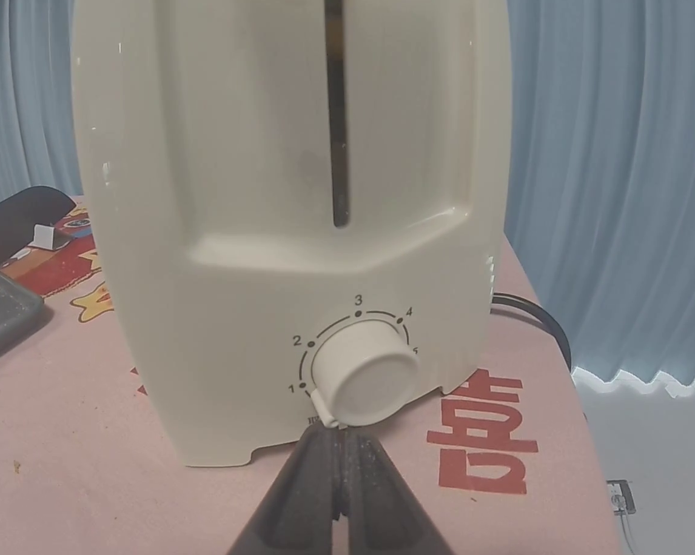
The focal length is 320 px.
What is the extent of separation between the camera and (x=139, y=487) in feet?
0.281

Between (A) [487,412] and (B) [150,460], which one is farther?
(A) [487,412]

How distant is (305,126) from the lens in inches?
2.54

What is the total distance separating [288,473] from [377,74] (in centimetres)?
9.6

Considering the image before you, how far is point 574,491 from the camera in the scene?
82mm

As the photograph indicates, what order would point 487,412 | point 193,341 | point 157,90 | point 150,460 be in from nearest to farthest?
point 157,90 < point 193,341 < point 150,460 < point 487,412

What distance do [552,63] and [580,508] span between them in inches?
37.01

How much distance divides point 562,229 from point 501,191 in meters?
0.915

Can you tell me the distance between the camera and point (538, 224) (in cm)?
83.0

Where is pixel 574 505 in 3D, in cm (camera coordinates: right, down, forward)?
(7.6, 7.7, 7.8)

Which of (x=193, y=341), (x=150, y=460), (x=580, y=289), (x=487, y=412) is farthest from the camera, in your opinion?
(x=580, y=289)

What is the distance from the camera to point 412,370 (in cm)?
8.5

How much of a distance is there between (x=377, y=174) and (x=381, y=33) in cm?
3.4

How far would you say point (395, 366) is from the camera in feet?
0.266

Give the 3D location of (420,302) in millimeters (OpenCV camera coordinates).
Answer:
(22, 7, 92)

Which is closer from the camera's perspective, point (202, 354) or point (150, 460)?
point (202, 354)

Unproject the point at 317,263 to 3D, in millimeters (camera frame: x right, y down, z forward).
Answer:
(-7, -3, 75)

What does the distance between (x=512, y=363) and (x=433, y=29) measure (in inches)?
5.60

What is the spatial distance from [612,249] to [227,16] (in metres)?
1.083

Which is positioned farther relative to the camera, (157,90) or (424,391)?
(424,391)

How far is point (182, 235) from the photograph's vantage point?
6.2 cm

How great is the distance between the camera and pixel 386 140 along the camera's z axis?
72mm

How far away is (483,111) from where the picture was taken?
7.8 centimetres
